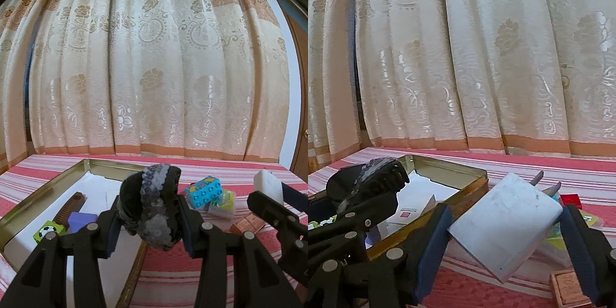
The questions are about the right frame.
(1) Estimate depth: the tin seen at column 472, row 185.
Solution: Its depth is about 0.295 meters.
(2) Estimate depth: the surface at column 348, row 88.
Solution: Its depth is about 0.672 meters.
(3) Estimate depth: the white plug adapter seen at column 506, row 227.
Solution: Its depth is about 0.100 meters.
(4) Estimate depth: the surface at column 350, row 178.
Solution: Its depth is about 0.175 meters.
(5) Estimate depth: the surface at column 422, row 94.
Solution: Its depth is about 0.596 meters.
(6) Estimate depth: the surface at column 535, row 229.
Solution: Its depth is about 0.097 meters.
